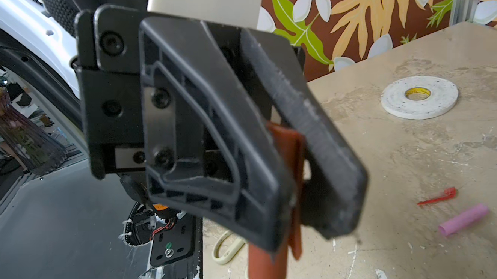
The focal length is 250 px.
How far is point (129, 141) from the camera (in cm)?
10.7
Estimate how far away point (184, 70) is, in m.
0.07
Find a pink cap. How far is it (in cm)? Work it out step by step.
Position in the image: (469, 216)
Edge pixels: (440, 232), (487, 207)
Size in pixels = √((487 - 440)² + (232 - 207)²) = 53 px
True size ≈ 6.3 cm
Depth = focal length × true size / size in pixels = 250 × 6.3 / 53 = 29.7 cm
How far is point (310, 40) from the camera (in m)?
0.64
